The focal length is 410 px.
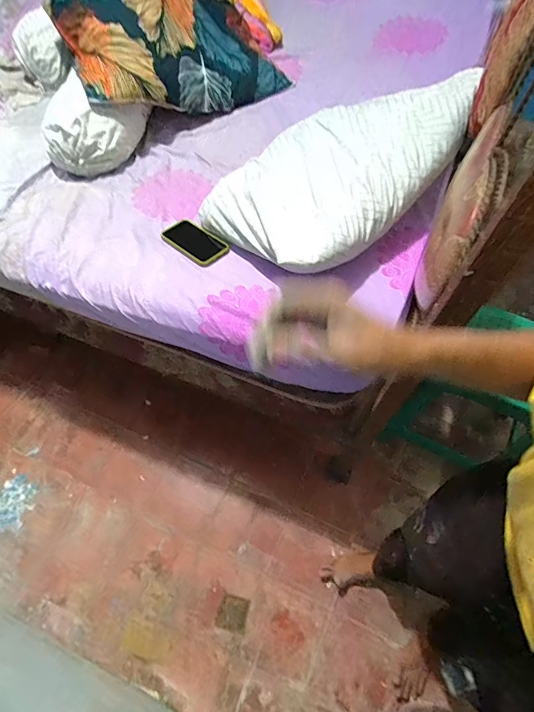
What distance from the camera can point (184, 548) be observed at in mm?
1149

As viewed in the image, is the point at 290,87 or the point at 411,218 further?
the point at 290,87

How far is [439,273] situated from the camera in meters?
0.591

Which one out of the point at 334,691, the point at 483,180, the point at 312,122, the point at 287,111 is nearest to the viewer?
the point at 483,180

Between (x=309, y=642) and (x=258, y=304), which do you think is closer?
(x=258, y=304)

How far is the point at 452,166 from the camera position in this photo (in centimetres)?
88.8

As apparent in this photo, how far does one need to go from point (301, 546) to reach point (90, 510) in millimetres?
615

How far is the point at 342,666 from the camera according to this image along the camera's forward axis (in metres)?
1.032

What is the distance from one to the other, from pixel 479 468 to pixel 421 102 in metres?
0.719

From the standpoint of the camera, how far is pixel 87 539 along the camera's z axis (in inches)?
45.66

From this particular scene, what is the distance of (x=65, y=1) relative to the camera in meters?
1.033

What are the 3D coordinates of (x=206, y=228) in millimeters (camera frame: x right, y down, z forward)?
(-134, -284, 917)

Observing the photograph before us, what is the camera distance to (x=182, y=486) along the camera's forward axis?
4.012 ft

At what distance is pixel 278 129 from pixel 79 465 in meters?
1.130

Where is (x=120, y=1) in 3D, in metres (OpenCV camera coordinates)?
(-0.368, -0.888, 1.030)

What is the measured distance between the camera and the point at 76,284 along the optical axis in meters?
0.861

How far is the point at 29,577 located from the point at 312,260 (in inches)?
43.99

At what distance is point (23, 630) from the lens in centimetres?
97.7

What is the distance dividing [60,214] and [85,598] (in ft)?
3.214

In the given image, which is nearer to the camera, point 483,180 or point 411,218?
point 483,180

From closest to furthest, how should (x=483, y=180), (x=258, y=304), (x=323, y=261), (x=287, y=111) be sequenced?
(x=483, y=180) → (x=323, y=261) → (x=258, y=304) → (x=287, y=111)

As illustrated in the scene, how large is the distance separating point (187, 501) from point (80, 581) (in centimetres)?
33.8

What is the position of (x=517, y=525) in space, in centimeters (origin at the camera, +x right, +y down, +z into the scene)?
(19.6, 13.3, 32.3)
